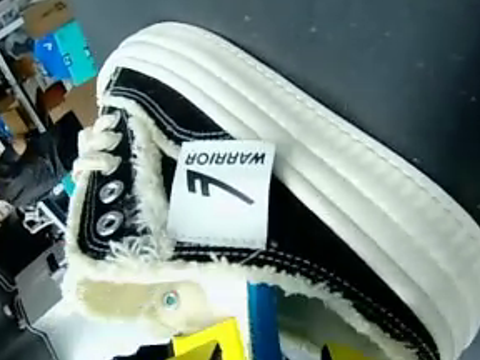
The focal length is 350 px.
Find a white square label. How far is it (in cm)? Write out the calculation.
Pixel: (219, 200)
Opposite edges: (216, 246), (224, 141)
Span in pixels = √((224 - 216)² + (246 - 141)²) = 105 px
Physical span ≈ 3.6 cm
Distance = focal length × physical span / span in pixels = 350 × 3.6 / 105 = 12.0 cm
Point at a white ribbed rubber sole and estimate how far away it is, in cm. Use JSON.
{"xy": [404, 225], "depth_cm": 9.9}
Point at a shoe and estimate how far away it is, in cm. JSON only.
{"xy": [385, 270], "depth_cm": 9.6}
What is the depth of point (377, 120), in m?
0.108
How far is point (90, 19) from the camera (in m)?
0.324
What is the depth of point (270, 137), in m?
0.121
